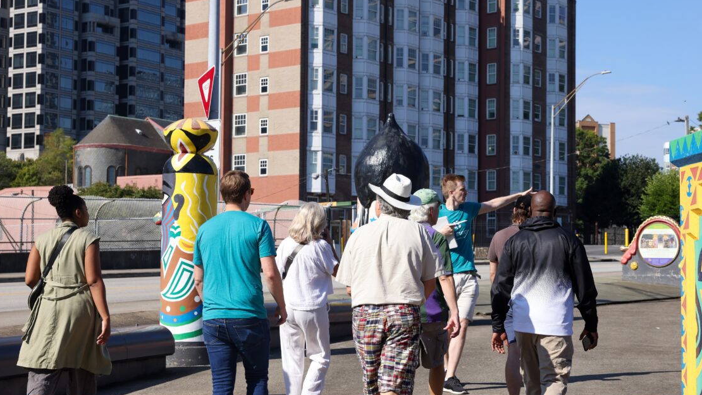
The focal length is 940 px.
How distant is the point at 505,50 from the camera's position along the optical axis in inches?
2909

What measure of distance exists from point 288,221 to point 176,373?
2923 centimetres

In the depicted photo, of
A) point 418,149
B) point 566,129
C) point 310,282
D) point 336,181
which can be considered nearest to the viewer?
point 310,282

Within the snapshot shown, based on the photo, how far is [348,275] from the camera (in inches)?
254

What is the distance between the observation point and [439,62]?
2788 inches

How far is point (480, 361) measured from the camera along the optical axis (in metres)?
11.4

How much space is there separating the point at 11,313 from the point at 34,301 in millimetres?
11336

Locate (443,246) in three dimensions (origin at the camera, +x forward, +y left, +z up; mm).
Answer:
(8047, -792, -422)

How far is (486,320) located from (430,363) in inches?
350

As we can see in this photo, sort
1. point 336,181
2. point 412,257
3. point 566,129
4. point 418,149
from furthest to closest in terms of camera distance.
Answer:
1. point 566,129
2. point 336,181
3. point 418,149
4. point 412,257

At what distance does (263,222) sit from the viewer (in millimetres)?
6420

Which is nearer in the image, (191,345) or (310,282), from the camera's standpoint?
(310,282)

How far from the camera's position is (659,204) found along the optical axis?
62.5 metres

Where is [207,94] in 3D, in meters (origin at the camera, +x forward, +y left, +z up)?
(14.20, 2.17, 1.56)

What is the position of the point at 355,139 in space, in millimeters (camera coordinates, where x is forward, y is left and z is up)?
(64172, -285, 3965)

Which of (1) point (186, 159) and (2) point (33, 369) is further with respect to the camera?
(1) point (186, 159)

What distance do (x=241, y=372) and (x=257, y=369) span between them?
15.5 feet

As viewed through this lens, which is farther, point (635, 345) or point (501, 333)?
point (635, 345)

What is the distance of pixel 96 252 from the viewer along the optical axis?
6901 millimetres

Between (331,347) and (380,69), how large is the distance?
5447cm

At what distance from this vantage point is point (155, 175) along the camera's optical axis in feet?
263

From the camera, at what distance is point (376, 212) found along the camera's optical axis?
667 centimetres

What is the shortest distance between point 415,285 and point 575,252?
1242mm
